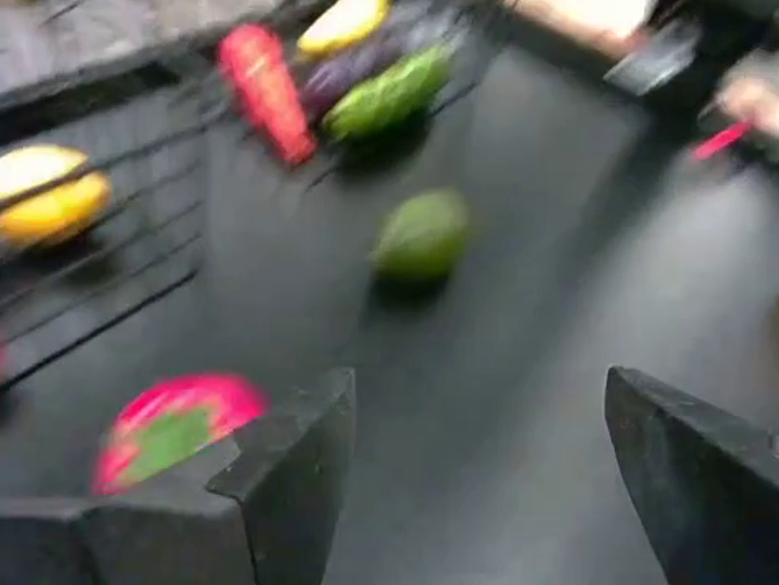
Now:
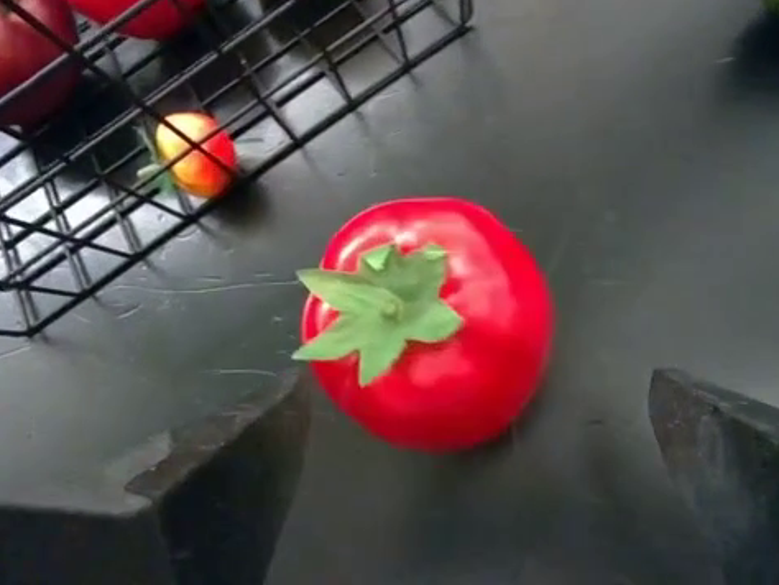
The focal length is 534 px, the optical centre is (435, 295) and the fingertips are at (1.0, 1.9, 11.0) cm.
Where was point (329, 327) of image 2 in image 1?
[133, 462]
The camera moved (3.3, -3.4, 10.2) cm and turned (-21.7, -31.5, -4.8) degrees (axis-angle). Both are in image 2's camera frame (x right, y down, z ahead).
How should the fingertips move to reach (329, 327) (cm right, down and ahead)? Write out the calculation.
Same point in image 1: (133, 462)
Lens distortion: small
Without the rotation = (133, 462) rotated by (21.7, 31.5, 4.8) degrees = (458, 232)
Disparity in x = 458 - 329 = 129 px
Pixels from centre = 458 - 435 = 23 px
Depth = (focal length · move right - pixels from centre · move ahead) / disparity = (534 · 3.3 - 23 · 10.2) / 129 = (1762.2 - 234.6) / 129 = 1527.6 / 129 = 11.8 cm
Right of the camera = (x - centre x) · depth / focal length = (329 - 435) · 11.8 / 534 = -2.3 cm
Down from the camera = (y - centre y) · depth / focal length = (327 - 295) · 11.8 / 534 = 0.7 cm
From the fingertips = (right, down, depth) - fingertips = (-2.3, 0.7, 11.8) - (1.0, 1.9, 11.0) = (-3.3, -1.2, 0.8) cm
Between the fingers? maybe
